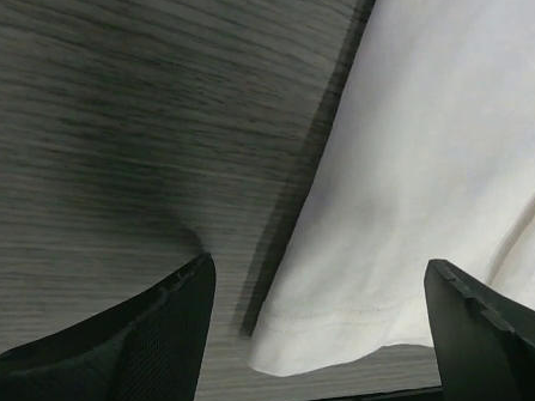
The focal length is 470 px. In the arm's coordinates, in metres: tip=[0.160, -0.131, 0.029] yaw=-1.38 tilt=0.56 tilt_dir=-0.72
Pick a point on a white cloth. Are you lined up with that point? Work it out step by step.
White cloth: at (526, 119)
Going straight down, the gripper lands at: (305, 243)
Offset right in the picture ≈ 0.095 m
Offset up in the picture ≈ 0.028 m
Picture right, in the arm's axes = (cos(yaw), sin(yaw)) = (cos(-1.38), sin(-1.38)) = (0.190, -0.982)
Picture up, in the arm's axes = (-sin(yaw), cos(yaw)) = (0.982, 0.190)
Move = offset right * picture right + offset up * picture up = 0.095 * (0.190, -0.982) + 0.028 * (0.982, 0.190) = (0.046, -0.088) m
Target = tip + move = (0.160, -0.131) + (0.046, -0.088) = (0.206, -0.219) m
Length of the move = sqrt(0.046^2 + (-0.088)^2) = 0.099 m
Lined up (within 0.02 m)? 0.099 >= 0.02, so no
